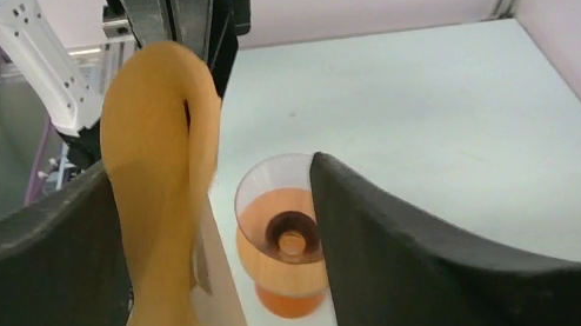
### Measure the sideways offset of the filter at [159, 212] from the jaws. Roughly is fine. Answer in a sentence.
The side-to-side move that centers the gripper on the filter at [159, 212] is 17 millimetres to the left.

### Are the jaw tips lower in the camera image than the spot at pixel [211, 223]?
No.

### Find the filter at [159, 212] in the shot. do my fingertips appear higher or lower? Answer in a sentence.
In the shot, the fingertips appear higher than the filter at [159, 212].

